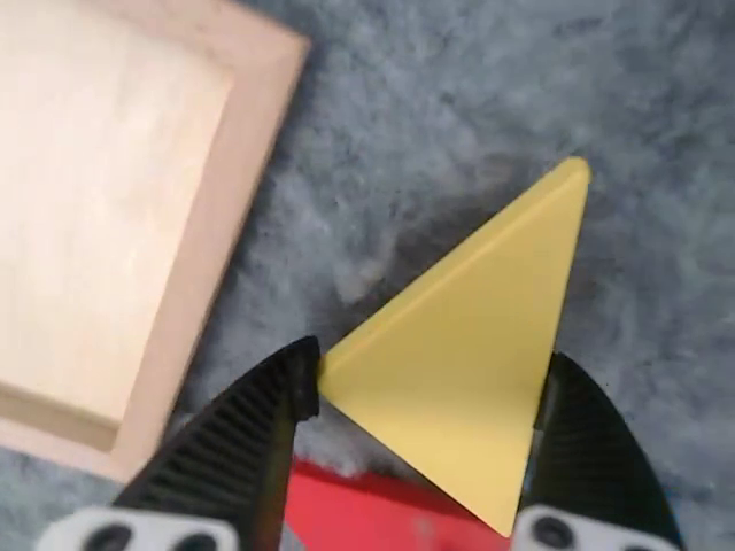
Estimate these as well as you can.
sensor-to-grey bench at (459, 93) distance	0.10 m.
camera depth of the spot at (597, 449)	0.09 m.
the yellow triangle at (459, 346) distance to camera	0.11 m.
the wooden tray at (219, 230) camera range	0.11 m.
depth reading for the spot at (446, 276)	0.10 m.
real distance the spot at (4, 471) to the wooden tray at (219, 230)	0.11 m.
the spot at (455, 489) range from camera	0.12 m.
